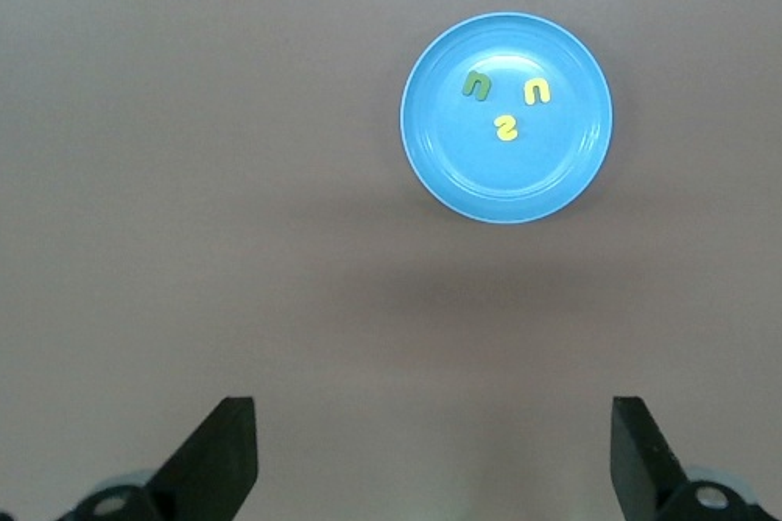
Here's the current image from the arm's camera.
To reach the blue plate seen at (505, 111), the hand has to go right.
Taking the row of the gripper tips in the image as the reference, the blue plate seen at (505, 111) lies above it.
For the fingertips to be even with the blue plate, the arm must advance 16.8 inches.
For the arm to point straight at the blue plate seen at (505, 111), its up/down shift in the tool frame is 3.6 inches up.
